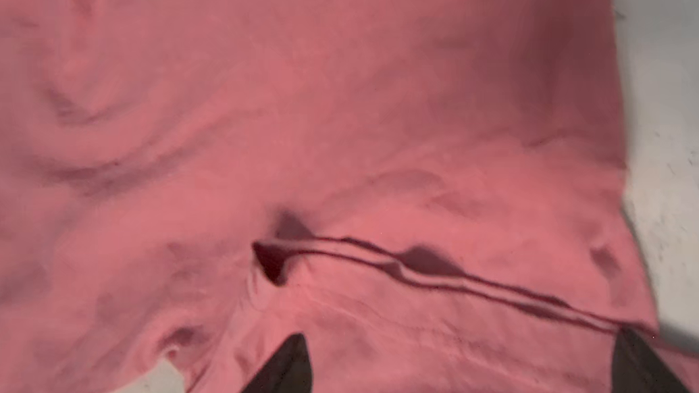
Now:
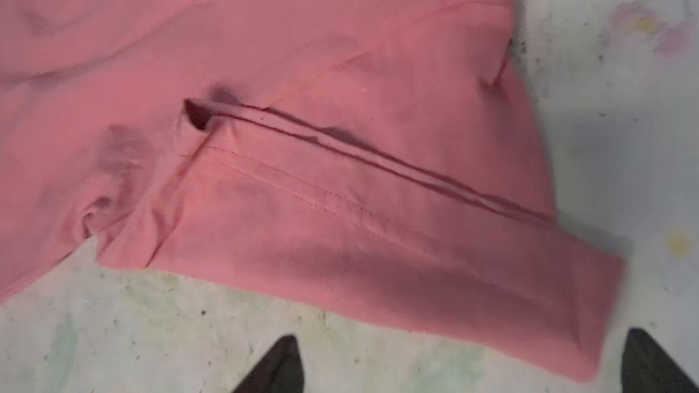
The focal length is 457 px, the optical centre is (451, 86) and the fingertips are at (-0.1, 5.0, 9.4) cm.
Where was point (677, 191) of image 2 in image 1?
out of view
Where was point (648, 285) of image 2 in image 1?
out of view
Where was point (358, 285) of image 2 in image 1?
out of view
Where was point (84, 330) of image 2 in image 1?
out of view
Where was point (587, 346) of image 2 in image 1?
out of view
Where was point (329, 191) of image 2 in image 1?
[422, 327]
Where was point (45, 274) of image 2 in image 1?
[119, 388]
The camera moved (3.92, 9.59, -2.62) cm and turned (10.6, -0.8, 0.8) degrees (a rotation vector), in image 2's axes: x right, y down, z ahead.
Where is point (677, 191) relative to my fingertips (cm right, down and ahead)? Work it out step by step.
Match in image 1: out of view, so can't triangulate
Estimated depth ≈ 15.0 cm
Right of the camera ≈ 7.4 cm
Down from the camera ≈ 3.2 cm
Offset = (right, down, depth) − fingertips = (7.4, 3.2, 15.0) − (-0.1, 5.0, 9.4) = (7.5, -1.8, 5.6) cm
Between the fingers? no
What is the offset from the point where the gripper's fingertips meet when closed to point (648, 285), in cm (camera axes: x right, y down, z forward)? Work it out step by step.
Match in image 1: out of view, so can't triangulate
Estimated depth ≈ 14.8 cm
Right of the camera ≈ 6.4 cm
Down from the camera ≈ 6.0 cm
Offset = (right, down, depth) − fingertips = (6.4, 6.0, 14.8) − (-0.1, 5.0, 9.4) = (6.5, 1.0, 5.4) cm
Between the fingers? no
